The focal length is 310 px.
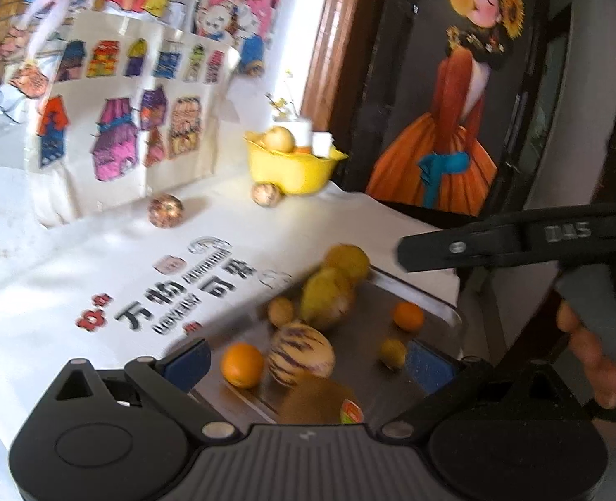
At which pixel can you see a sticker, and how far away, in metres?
[350, 412], 0.173 metres

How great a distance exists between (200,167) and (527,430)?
58.5cm

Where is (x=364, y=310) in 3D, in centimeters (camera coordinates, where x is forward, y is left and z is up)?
(35.1, -6.7, -7.0)

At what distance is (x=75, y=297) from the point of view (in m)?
0.254

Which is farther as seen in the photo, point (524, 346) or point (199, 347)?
point (524, 346)

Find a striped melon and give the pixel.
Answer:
[300, 354]

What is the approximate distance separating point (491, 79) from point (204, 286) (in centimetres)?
121.1

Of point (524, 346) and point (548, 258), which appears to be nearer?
point (548, 258)

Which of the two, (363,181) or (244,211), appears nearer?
(244,211)

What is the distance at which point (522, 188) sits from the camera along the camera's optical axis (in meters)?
1.389

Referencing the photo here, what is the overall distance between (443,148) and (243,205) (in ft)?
2.656

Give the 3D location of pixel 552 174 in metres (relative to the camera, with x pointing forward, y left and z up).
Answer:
(1.169, -1.251, 0.411)

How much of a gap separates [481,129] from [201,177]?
40.76 inches

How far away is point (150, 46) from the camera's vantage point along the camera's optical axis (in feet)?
1.000

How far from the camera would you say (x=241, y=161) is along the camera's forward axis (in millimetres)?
665

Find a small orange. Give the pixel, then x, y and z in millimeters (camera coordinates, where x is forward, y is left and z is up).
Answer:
(409,315), at (319, -111, -71)

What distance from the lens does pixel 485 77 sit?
0.873 metres

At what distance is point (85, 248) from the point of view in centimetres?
32.5

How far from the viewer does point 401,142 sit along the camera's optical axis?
37.18 inches

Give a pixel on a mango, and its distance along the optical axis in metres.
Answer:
(325,296), 0.292 metres

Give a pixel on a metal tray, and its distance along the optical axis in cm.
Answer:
(437, 298), 37.1 cm

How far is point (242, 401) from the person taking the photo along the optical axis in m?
0.213
